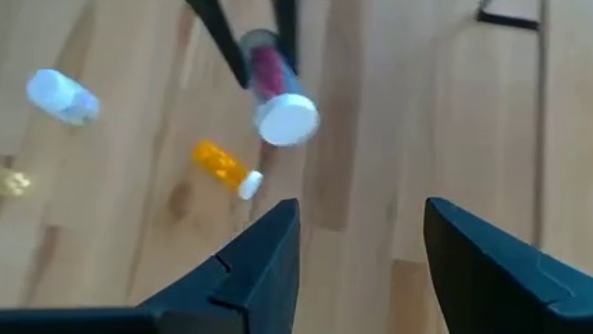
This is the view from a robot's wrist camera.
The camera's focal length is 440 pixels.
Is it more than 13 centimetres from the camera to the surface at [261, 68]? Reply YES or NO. YES
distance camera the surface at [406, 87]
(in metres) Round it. 0.42
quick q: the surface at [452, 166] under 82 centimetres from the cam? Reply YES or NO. YES
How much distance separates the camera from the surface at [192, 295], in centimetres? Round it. 6
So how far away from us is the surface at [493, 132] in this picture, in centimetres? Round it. 41
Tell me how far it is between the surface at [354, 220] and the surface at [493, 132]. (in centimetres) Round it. 16
